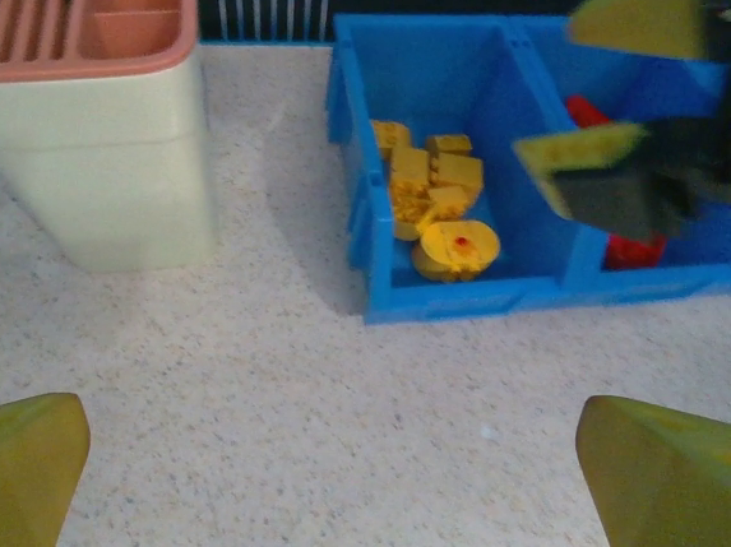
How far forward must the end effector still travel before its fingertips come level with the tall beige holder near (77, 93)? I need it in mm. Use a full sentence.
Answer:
In the gripper's forward direction, the gap from the tips to the tall beige holder near (77, 93) measures 169 mm.
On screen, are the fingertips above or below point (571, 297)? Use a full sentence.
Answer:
In the photo, the fingertips are below point (571, 297).
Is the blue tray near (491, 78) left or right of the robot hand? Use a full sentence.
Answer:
Aligning the TCP with the blue tray near (491, 78) requires a shift to the right.
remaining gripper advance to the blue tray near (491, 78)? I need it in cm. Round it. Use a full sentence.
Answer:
In the gripper's forward direction, the gap from the tips to the blue tray near (491, 78) measures 38 cm.
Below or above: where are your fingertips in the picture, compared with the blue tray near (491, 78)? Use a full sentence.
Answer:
In the picture, the fingertips are below the blue tray near (491, 78).
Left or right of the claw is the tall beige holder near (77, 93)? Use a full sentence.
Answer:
Relative to my fingers, the tall beige holder near (77, 93) is on my left.
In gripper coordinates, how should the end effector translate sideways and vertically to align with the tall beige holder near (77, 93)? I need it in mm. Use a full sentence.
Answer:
The alignment correction needed for the tall beige holder near (77, 93) in the gripper's own frame is 120 mm left and 29 mm up.
